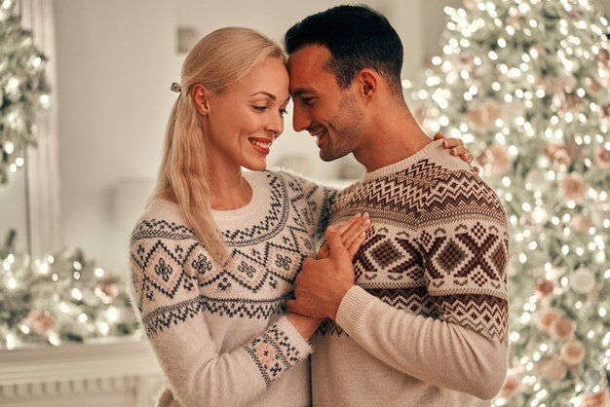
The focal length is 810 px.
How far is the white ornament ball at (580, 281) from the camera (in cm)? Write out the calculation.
Edge pixels: (569, 281), (595, 281)
Actual span ≈ 10.8 cm
Apparent span = 595 - 569 = 26 px
Depth = focal length * actual span / apparent span = 810 * 10.8 / 26 = 336.5 cm
